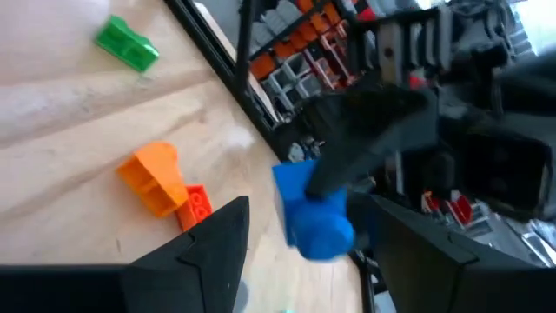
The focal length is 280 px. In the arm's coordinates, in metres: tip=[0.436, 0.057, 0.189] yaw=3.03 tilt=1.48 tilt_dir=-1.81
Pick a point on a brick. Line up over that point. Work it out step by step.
Brick: at (310, 213)
Where the gripper would land: below the image
Offset right in the image ≈ 0.014 m
Offset up in the image ≈ 0.012 m
Image right, in the arm's axes = (cos(yaw), sin(yaw)) = (cos(3.03), sin(3.03)) = (-0.994, 0.111)
Image up, in the arm's axes = (-sin(yaw), cos(yaw)) = (-0.111, -0.994)
Move = offset right × image right + offset up × image up = 0.014 × (-0.994, 0.111) + 0.012 × (-0.111, -0.994) = (-0.015, -0.010) m
Target = tip + move = (0.436, 0.057) + (-0.015, -0.010) = (0.421, 0.047) m
Distance to move = √((-0.015)² + (-0.010)²) = 0.018 m
Lined up before the move (within 0.02 m)? 0.018 < 0.02, so yes
